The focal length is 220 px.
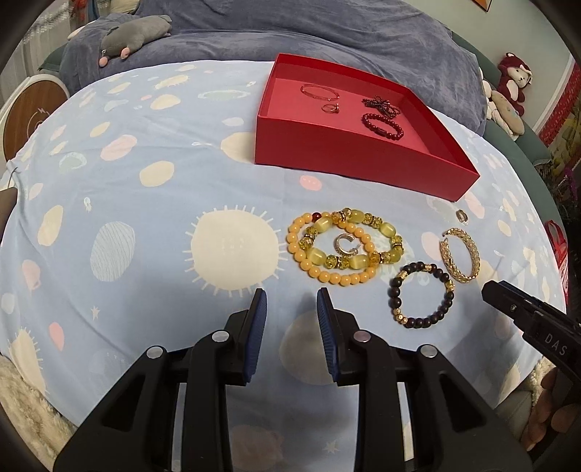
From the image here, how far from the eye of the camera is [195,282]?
0.424 feet

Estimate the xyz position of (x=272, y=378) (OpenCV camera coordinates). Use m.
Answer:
(-0.010, 0.080, 0.108)

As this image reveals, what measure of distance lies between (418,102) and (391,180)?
217 mm

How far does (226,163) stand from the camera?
0.185 metres

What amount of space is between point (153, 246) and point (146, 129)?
0.527ft

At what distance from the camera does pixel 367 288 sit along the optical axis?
0.147 metres

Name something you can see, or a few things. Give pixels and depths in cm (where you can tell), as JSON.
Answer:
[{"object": "red bead bracelet", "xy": [382, 125]}, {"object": "silver ear cuff", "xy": [343, 244], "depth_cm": 16.3}, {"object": "ring", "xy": [331, 108]}, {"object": "gold cuff bracelet", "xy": [448, 261]}, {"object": "dark bead bracelet", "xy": [395, 292]}, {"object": "grey plush toy", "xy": [134, 35]}]

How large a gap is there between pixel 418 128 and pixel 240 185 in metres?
0.304

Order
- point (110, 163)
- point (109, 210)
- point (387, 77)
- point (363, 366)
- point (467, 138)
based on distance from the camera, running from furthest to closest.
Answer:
point (387, 77) > point (467, 138) > point (110, 163) > point (109, 210) > point (363, 366)

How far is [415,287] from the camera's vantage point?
15.3 cm

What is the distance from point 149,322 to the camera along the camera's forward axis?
0.359 feet

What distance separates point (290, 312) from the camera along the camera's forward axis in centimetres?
13.0

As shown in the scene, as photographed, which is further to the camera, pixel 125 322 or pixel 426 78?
pixel 426 78

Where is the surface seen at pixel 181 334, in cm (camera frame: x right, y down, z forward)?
(-6.4, 5.8, 11.1)

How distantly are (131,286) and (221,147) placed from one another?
0.481 ft

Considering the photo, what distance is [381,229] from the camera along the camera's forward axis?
0.572 ft

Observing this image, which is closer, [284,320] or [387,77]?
[284,320]

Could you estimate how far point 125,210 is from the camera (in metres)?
0.144
